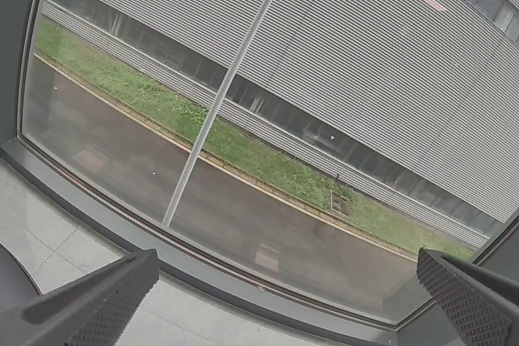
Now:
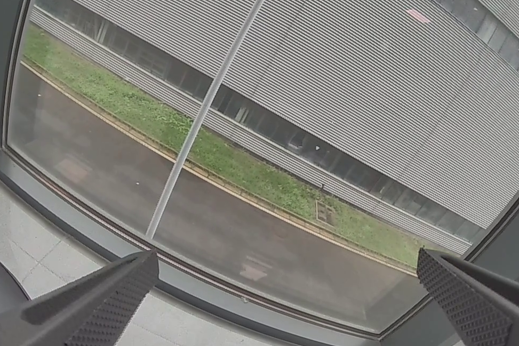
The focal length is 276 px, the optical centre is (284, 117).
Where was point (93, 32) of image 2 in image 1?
[107, 25]
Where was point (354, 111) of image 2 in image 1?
[370, 100]
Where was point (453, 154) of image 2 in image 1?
[470, 144]
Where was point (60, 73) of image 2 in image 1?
[75, 66]
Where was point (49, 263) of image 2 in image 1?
[64, 252]
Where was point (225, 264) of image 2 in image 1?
[241, 253]
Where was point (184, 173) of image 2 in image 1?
[199, 162]
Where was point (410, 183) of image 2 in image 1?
[426, 173]
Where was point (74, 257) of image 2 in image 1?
[90, 246]
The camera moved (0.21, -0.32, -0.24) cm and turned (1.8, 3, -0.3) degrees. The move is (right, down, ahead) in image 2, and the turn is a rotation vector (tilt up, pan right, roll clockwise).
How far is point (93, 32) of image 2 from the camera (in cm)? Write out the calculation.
Match in image 1: (107, 25)
Lens distortion: too large to triangulate
Depth by eye ≈ 53.4 cm
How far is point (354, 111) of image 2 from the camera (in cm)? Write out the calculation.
Match in image 1: (370, 100)
Lens distortion: small
Corrected for the turn = (370, 100) rotated by (-1.8, -3, 0.3) degrees = (354, 109)
Disparity in y = 109 - 111 = -2 px, too small to triangulate
Depth by eye ≈ 56.3 cm
